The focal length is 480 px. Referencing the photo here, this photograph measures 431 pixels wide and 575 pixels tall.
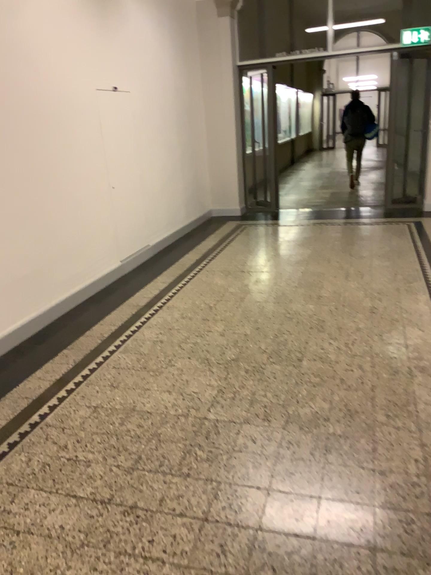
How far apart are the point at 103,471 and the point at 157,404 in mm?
525

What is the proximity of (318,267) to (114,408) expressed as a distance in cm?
263

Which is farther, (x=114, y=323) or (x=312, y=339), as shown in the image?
(x=114, y=323)

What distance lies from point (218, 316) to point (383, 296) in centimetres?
132

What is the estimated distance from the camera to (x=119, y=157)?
4.79 metres

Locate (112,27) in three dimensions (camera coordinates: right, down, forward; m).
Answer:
(-1.00, -2.48, 4.64)

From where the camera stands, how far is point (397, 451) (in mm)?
2020

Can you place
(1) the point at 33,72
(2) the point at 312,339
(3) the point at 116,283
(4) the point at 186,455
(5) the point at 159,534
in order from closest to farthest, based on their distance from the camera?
(5) the point at 159,534 → (4) the point at 186,455 → (2) the point at 312,339 → (1) the point at 33,72 → (3) the point at 116,283

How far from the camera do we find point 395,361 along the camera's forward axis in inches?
108

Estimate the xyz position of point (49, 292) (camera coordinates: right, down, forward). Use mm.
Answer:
(-1314, 86, 3785)

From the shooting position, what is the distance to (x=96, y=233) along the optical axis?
14.5ft

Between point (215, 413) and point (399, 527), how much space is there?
99cm

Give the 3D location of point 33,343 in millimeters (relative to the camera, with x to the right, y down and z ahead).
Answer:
(-1275, 440, 3354)

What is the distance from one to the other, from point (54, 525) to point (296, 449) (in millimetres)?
1022

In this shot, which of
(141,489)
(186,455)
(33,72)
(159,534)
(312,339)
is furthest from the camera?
(33,72)

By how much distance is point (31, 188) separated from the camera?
11.6ft

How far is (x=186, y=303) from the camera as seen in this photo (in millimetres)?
3846

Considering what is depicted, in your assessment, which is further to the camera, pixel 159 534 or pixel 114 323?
pixel 114 323

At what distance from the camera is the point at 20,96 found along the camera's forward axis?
336cm

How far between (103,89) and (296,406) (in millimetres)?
3506

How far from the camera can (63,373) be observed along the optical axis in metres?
2.89

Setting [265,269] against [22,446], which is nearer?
[22,446]

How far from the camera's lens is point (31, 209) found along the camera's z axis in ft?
11.6
